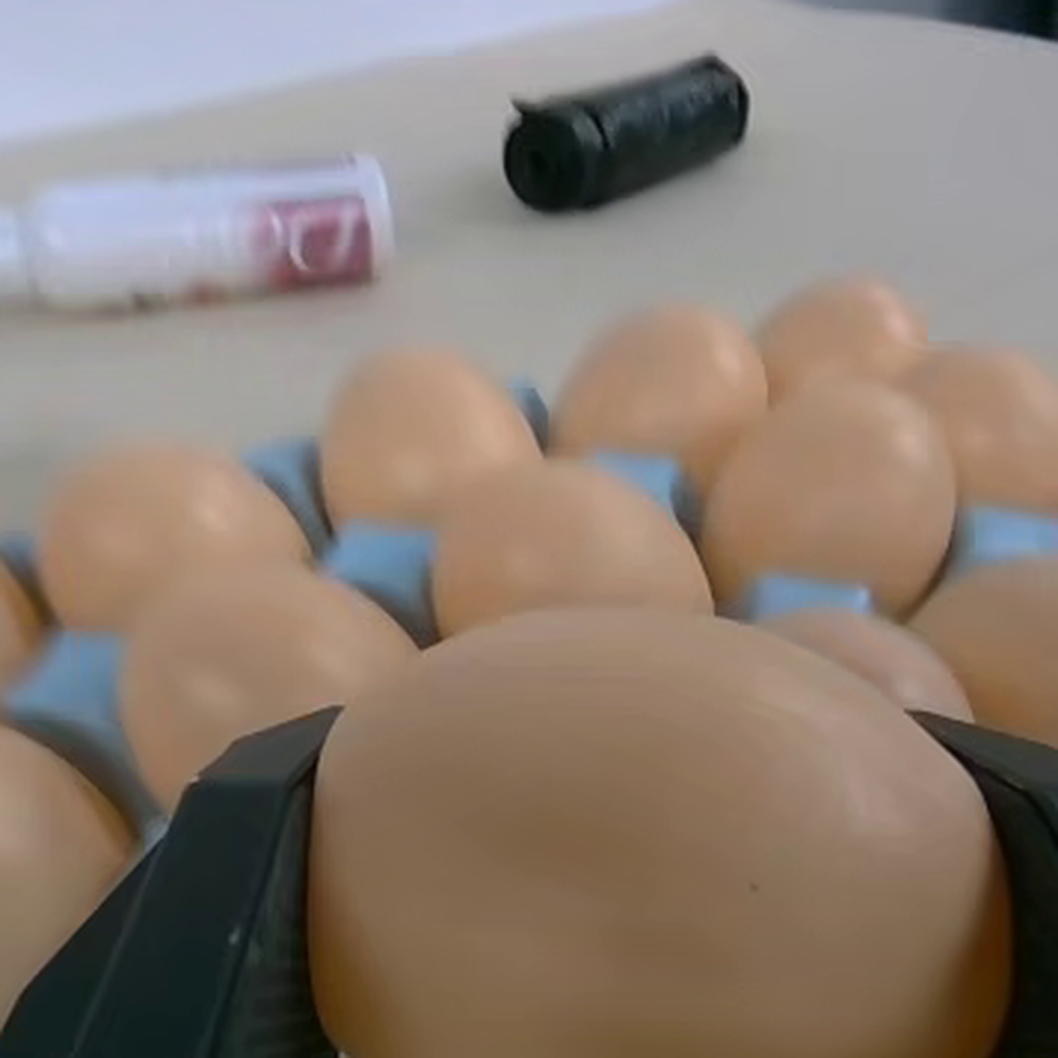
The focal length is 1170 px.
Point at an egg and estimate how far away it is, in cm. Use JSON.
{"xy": [656, 902], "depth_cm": 7.1}
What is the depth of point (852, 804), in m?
0.07
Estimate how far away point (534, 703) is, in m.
0.08
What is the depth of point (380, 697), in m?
0.09
